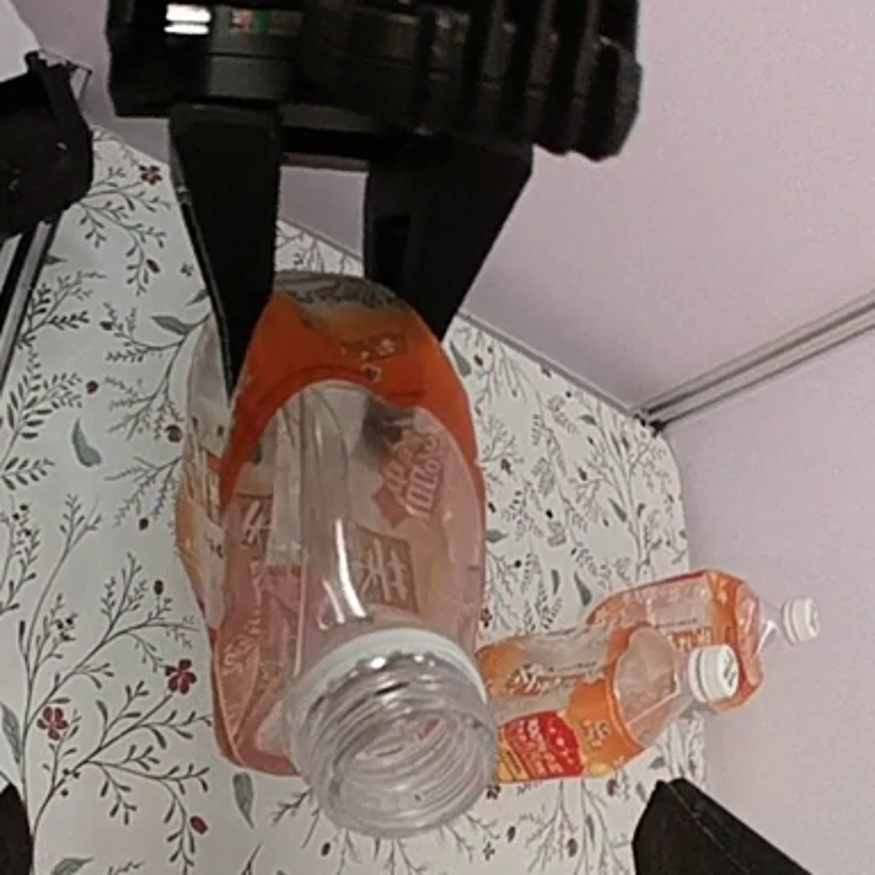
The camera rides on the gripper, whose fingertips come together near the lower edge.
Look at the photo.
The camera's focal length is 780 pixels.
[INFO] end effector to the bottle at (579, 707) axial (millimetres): 228
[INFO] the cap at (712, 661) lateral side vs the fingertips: right
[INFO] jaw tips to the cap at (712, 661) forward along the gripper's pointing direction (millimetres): 219
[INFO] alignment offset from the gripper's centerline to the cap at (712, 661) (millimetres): 207 to the right, 176 down
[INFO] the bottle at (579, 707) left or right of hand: right
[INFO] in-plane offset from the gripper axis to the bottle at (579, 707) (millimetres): 139 to the right, 210 down
